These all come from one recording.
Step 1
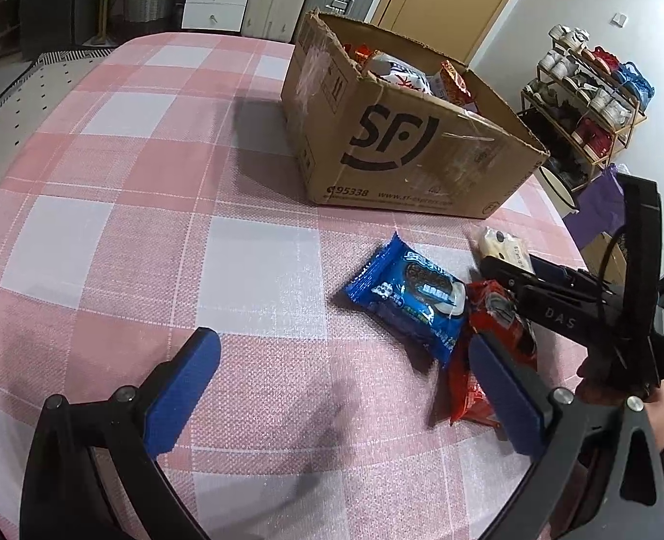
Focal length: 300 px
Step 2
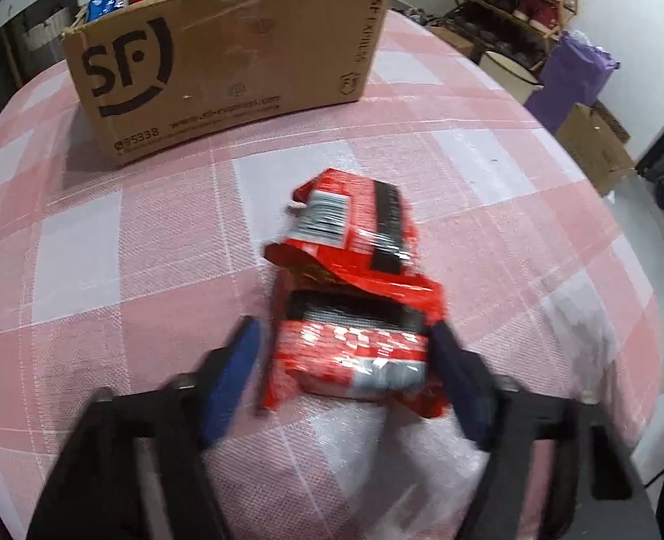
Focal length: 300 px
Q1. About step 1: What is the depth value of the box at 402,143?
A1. 0.174 metres.

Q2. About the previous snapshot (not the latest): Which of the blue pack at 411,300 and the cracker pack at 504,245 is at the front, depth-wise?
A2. The blue pack.

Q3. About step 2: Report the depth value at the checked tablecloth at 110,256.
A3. 0.145 metres.

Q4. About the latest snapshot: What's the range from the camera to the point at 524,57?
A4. 0.937 metres.

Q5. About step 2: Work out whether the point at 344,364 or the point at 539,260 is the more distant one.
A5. The point at 539,260.

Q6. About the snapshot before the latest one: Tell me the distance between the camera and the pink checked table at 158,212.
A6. 0.171 metres.

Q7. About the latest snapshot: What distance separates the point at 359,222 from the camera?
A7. 0.121 metres.

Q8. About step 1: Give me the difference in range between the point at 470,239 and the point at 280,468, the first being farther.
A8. 0.132 metres.

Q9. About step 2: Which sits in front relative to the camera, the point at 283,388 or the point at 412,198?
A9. The point at 283,388.

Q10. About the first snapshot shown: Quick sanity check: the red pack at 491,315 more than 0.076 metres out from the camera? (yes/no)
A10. Yes.

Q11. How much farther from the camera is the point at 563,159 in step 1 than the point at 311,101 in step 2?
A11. 0.999 metres.

